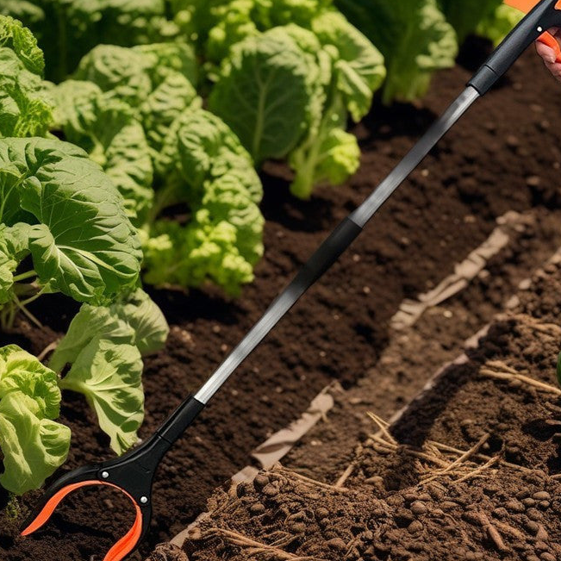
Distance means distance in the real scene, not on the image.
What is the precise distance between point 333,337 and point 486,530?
135cm

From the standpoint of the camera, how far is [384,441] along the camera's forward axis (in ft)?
12.4

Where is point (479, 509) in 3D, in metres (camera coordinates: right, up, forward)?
(0.60, -0.69, 3.20)

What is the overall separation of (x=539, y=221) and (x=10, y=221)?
101 inches

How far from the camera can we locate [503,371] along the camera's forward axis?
3.89m

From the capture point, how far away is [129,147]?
392 centimetres

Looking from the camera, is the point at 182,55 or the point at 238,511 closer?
the point at 238,511

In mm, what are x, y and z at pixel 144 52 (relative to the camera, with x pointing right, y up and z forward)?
(-558, 936, 4394)

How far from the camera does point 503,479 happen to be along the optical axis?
336cm

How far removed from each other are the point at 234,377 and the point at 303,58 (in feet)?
4.34

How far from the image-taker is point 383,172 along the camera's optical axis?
16.1 feet

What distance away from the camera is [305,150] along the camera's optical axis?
15.6 ft

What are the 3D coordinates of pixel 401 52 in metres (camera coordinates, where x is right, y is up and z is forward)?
(0.57, 1.08, 5.09)

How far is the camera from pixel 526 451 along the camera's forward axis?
349 cm

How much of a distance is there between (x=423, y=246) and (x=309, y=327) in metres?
0.74

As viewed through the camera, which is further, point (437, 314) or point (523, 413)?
point (437, 314)

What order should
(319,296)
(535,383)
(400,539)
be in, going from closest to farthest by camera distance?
(400,539) < (535,383) < (319,296)

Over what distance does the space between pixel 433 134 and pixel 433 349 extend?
1.26m

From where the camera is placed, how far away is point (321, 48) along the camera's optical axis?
464cm

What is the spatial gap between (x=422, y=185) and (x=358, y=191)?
0.97 ft

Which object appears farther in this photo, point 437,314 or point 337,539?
point 437,314

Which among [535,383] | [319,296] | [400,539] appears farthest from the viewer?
[319,296]

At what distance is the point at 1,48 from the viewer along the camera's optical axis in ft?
11.4
